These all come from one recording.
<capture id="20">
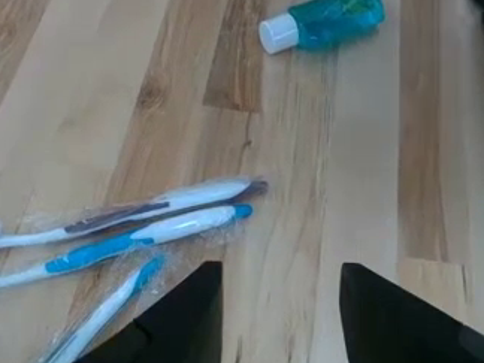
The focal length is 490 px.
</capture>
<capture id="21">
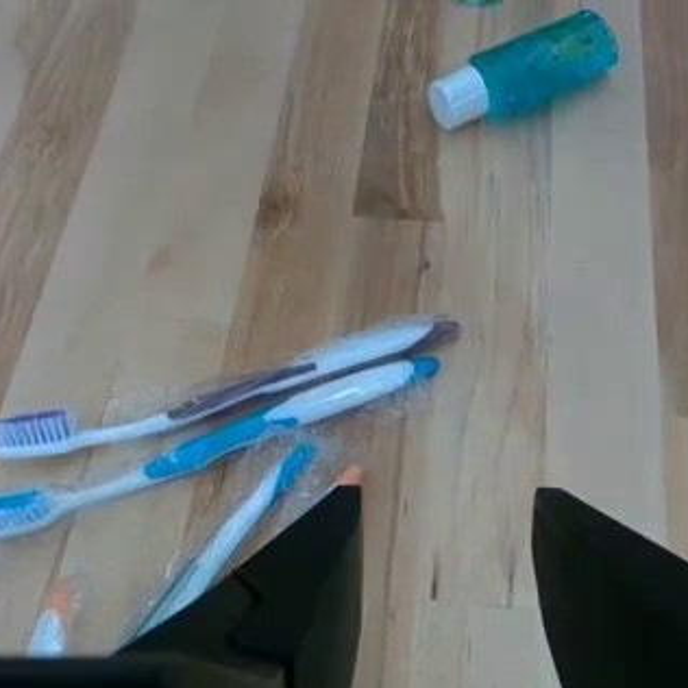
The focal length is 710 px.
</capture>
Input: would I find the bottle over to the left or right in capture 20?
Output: right
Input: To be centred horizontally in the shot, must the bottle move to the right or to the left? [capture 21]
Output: left
